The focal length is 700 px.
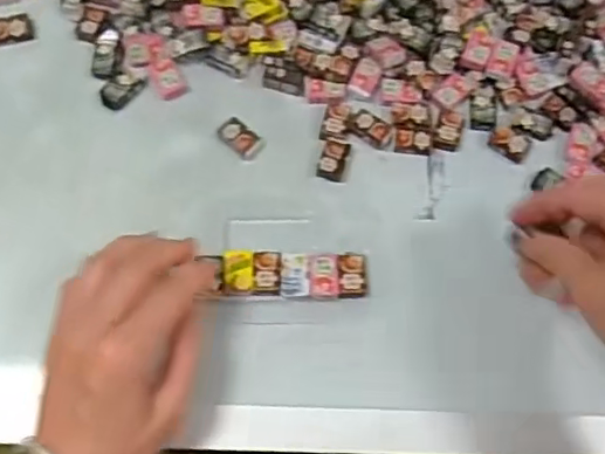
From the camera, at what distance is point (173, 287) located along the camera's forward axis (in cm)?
34.9

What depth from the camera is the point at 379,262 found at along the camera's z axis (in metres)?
0.427

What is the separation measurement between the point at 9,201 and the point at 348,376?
0.231 metres

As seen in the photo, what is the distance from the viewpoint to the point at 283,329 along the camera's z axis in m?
0.408

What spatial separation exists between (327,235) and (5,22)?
0.258 meters

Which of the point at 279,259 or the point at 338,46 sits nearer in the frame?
the point at 279,259

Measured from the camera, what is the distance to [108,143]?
0.447 metres

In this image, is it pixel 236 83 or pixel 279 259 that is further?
pixel 236 83

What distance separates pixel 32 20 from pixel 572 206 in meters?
0.363

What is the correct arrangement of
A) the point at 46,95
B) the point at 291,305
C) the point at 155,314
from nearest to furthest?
the point at 155,314 < the point at 291,305 < the point at 46,95

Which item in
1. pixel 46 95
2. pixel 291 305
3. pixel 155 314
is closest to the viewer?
pixel 155 314

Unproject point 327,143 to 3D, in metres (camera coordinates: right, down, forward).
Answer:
(0.016, -0.054, 0.447)

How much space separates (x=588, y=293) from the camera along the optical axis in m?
0.343

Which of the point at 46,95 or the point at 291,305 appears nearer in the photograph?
the point at 291,305

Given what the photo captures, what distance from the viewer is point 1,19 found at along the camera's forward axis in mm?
463

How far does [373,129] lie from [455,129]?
5.3 centimetres

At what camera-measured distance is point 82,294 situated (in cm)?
34.7

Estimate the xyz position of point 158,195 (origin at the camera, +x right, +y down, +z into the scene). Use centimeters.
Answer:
(-9.1, -2.0, 43.8)

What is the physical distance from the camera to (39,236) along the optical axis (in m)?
0.423

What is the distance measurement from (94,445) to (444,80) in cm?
31.0

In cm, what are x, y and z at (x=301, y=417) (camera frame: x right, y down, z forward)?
(-0.1, 10.6, 39.0)

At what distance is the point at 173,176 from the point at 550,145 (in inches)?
9.68

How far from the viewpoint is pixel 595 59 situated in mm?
470
